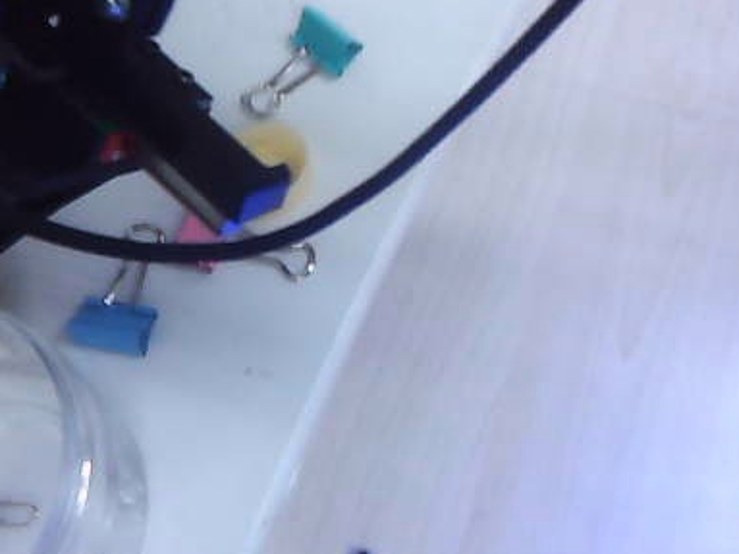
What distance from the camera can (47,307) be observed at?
301 millimetres

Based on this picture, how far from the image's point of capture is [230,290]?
302 mm

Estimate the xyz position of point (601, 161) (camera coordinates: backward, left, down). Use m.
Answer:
(-0.384, -0.100, -0.050)

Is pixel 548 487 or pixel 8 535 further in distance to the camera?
pixel 548 487

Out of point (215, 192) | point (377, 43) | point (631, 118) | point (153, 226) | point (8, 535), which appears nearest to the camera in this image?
point (215, 192)

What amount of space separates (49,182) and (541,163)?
0.250 meters

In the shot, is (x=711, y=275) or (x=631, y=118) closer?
(x=711, y=275)

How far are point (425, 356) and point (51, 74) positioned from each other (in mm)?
202

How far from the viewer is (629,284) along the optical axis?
0.360 metres

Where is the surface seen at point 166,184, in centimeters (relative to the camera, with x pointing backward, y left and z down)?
(-18.7, 4.4, -2.0)

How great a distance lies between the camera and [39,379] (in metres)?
0.290

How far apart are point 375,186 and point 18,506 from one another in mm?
158

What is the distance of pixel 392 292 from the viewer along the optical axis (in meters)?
0.361

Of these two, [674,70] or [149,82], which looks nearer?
[149,82]

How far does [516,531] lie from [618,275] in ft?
0.365

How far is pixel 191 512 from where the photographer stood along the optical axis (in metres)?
0.272

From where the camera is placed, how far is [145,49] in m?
0.194

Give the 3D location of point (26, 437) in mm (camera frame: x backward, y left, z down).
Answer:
(-282, 111, 52)

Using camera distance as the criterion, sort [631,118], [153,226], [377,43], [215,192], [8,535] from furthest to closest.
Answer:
[631,118] → [377,43] → [153,226] → [8,535] → [215,192]

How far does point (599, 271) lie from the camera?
14.29 inches

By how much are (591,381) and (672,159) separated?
0.109 metres

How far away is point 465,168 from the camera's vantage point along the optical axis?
38.4 cm

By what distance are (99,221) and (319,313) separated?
9.0cm
